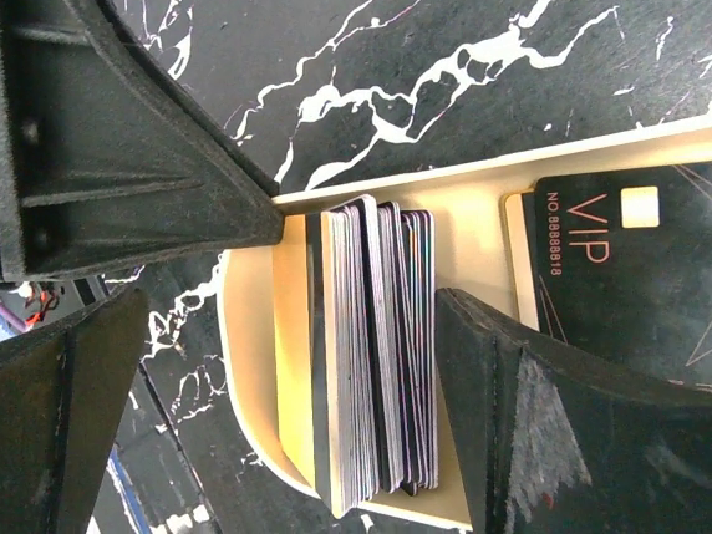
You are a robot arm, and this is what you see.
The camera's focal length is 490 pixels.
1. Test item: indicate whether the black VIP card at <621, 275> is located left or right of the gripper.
right
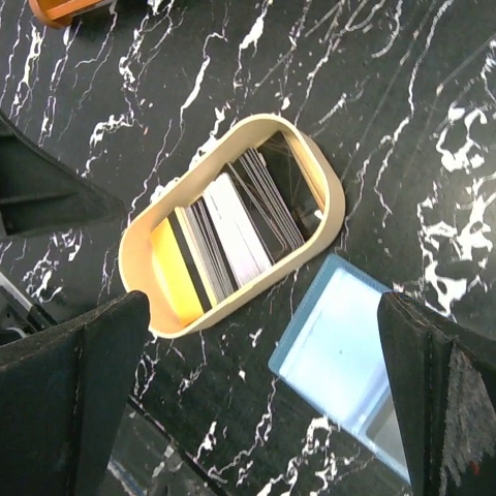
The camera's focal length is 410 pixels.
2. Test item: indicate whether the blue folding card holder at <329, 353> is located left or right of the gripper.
right
